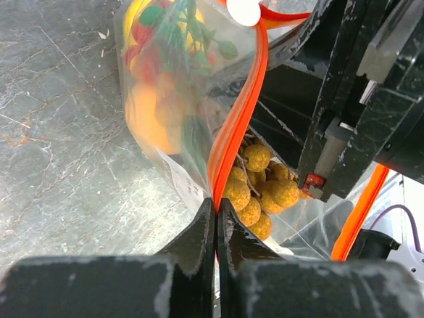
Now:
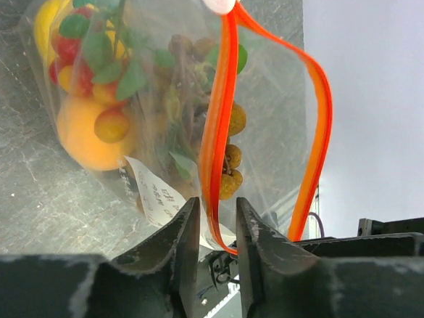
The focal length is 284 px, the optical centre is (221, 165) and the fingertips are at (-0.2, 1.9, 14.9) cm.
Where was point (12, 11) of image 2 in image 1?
[87, 29]
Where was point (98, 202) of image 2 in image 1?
[170, 197]
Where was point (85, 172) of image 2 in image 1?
[156, 169]
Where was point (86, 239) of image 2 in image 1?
[162, 231]
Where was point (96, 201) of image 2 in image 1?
[168, 196]
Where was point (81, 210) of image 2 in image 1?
[156, 205]
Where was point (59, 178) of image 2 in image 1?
[134, 176]
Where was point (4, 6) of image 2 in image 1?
[81, 26]
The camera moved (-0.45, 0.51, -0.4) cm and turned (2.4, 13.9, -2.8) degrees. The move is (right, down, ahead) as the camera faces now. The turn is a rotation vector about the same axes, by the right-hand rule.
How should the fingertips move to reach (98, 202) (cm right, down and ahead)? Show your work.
Same point in image 1: (170, 197)
Lens distortion: small
Corrected for the turn = (170, 197) rotated by (-2.4, -13.9, 2.8) degrees = (92, 208)
Disparity in x = 92 - 98 = -6 px, too small to triangulate
Estimated depth: about 33.5 cm
Right of the camera = (x - centre x) * depth / focal length = (98 - 221) * 33.5 / 284 = -14.5 cm
Down from the camera = (y - centre y) * depth / focal length = (202 - 165) * 33.5 / 284 = 4.4 cm
From the fingertips = (right, down, depth) - fingertips = (-14.5, 4.4, 33.5) - (-0.2, 1.9, 14.9) = (-14.3, 2.5, 18.6) cm
Would closing now pinch that exact spot? no
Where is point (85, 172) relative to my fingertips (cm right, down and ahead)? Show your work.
Same point in image 1: (156, 169)
Lens distortion: small
Corrected for the turn = (156, 169) rotated by (-2.4, -13.9, 2.8) degrees = (77, 177)
Disparity in x = 77 - 85 = -8 px, too small to triangulate
Estimated depth: about 31.9 cm
Right of the camera: about -15.4 cm
Down from the camera: about 0.7 cm
From the fingertips = (right, down, depth) - fingertips = (-15.4, 0.7, 31.9) - (-0.2, 1.9, 14.9) = (-15.2, -1.2, 17.0) cm
Would closing now pinch that exact spot? no
